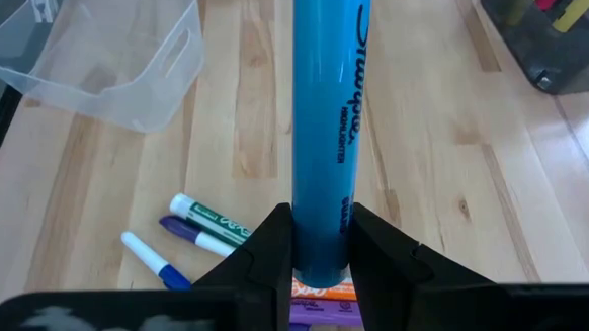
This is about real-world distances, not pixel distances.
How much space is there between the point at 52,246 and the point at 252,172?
183mm

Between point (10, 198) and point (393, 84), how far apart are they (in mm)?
396

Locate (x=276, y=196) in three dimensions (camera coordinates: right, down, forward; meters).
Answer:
(-0.016, 0.029, 0.305)

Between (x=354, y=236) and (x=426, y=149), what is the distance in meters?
0.269

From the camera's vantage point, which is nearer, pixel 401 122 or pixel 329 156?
pixel 329 156

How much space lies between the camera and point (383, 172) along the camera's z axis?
12.53 inches

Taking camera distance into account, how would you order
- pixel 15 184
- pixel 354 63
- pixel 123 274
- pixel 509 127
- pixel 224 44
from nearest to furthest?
pixel 354 63 → pixel 123 274 → pixel 15 184 → pixel 509 127 → pixel 224 44

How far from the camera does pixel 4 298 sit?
0.851ft

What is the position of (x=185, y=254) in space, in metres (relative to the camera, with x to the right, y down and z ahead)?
(-0.092, 0.075, 0.279)

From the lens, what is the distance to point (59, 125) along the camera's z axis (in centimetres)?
33.4

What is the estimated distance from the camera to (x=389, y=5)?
1.406 feet

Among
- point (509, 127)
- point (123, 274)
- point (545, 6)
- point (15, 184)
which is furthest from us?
point (545, 6)

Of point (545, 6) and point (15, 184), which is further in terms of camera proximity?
point (545, 6)

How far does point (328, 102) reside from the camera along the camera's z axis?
2.95 inches

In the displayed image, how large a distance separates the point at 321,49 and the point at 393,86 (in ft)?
1.051

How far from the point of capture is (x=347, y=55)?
7.1cm

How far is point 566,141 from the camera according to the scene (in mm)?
339

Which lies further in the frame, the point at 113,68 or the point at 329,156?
the point at 113,68

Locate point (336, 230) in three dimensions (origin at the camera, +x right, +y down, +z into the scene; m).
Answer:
(0.012, 0.018, 0.091)

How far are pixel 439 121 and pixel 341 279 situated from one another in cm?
29.4

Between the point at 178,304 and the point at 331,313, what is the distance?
23.5cm

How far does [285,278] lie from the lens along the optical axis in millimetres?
75

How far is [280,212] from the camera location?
0.319ft
